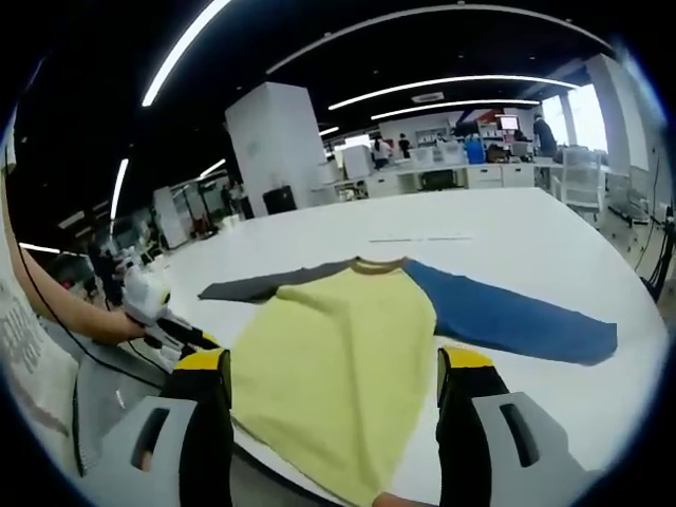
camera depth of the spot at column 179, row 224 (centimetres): 649
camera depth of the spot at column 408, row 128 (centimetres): 577
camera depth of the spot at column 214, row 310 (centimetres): 48
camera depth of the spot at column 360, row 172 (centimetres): 254
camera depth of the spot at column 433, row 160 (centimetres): 212
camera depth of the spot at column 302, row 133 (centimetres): 312
